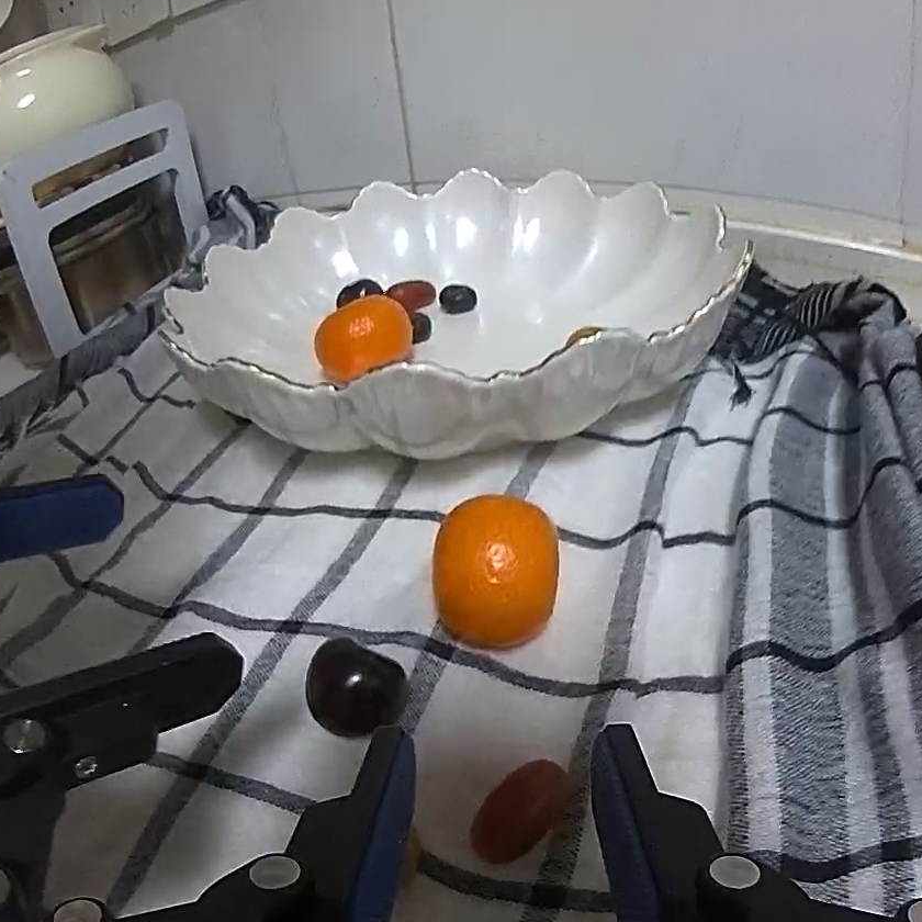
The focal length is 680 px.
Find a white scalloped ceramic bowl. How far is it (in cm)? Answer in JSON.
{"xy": [557, 260], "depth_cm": 38.7}
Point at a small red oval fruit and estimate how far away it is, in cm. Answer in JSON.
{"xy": [532, 795], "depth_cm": 15.9}
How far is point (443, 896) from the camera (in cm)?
15.2
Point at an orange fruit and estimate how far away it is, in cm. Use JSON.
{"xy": [495, 552], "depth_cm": 18.6}
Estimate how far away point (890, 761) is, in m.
0.15
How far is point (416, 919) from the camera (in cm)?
14.8
